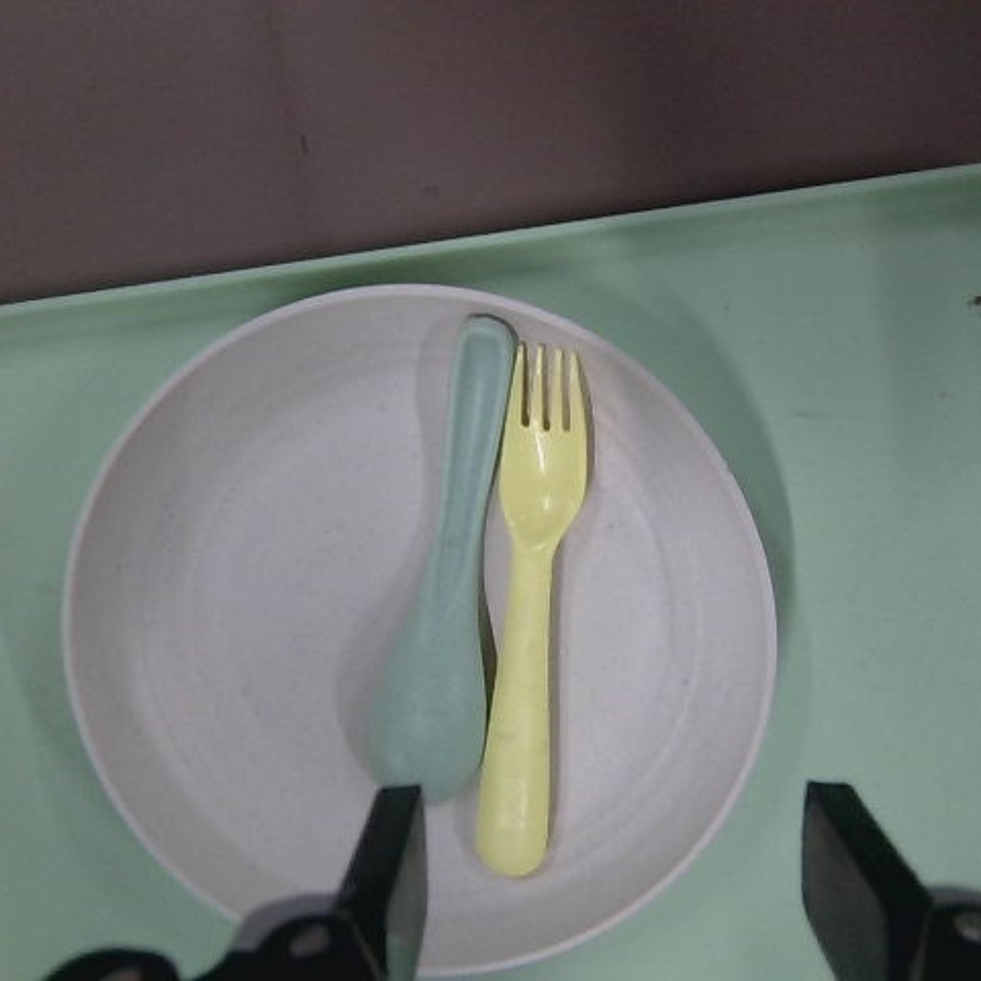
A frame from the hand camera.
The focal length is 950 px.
Q1. From the gripper's perspective, how far above or below its aim is the fork seen at x=544, y=438? Measure in mm.
A1. 62 up

Q2. Give the two-axis move, ignoring depth, that centers the gripper on the plate seen at x=248, y=550. Measure in mm.
A2. 99 left, then 28 up

Q3. Could you tell me how far to the left or right the fork seen at x=544, y=438 is from the fingers? Measure in mm.
A3. 12 left

Q4. Where along the depth axis is the fork seen at x=544, y=438, counting from the camera? Measure in mm. Digits only.
A4. 266

